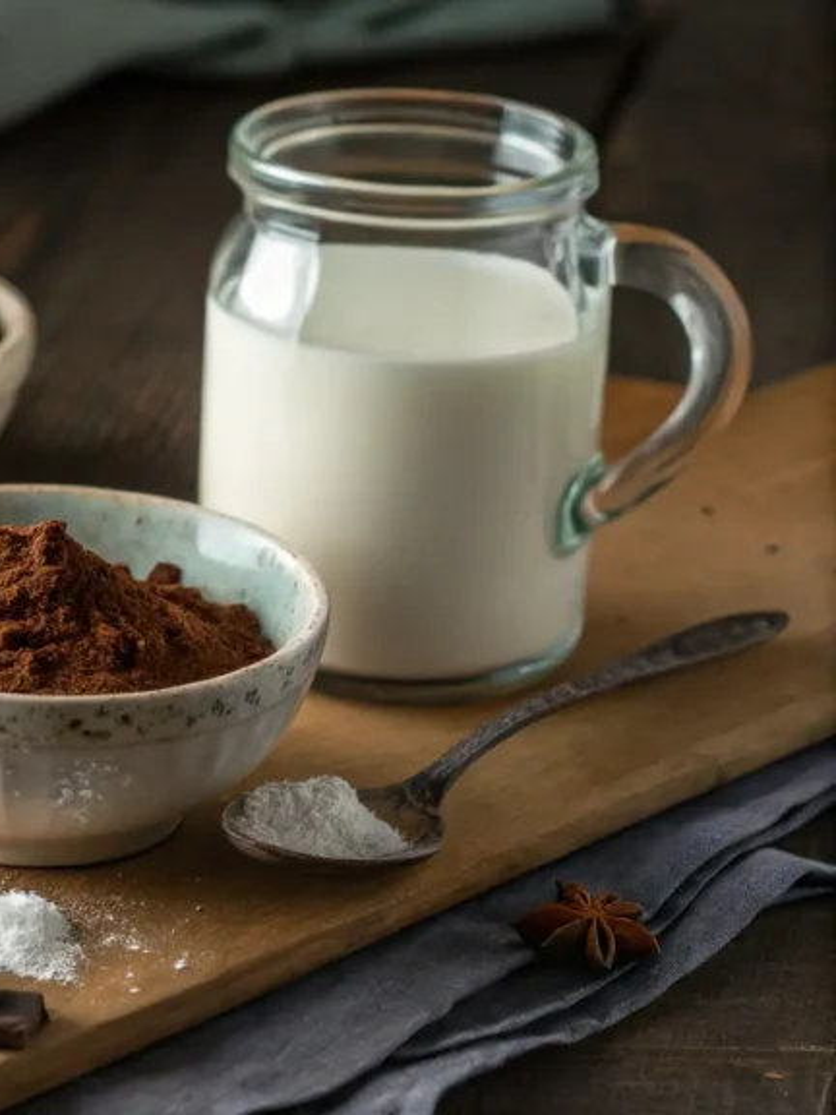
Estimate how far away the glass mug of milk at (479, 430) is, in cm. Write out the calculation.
Opposite edges: (467, 92), (467, 696)
True size parallel to the image plane ≈ 13.5 cm
Apparent size = 696 - 92 = 604 px
Focal length ≈ 4890 px
Distance = focal length · true size / apparent size = 4890 · 13.5 / 604 = 109.3 cm
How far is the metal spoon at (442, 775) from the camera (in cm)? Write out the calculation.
Opposite edges: (225, 835), (786, 626)
True size parallel to the image plane ≈ 13.0 cm
Apparent size = √((786 - 225)² + (835 - 626)²) = 599 px
Distance = focal length · true size / apparent size = 4890 · 13.0 / 599 = 106.1 cm
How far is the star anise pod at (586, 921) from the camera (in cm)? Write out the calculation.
Opposite edges: (530, 909), (658, 951)
True size parallel to the image plane ≈ 2.8 cm
Apparent size = √((658 - 530)² + (951 - 909)²) = 135 px
Distance = focal length · true size / apparent size = 4890 · 2.8 / 135 = 101.4 cm
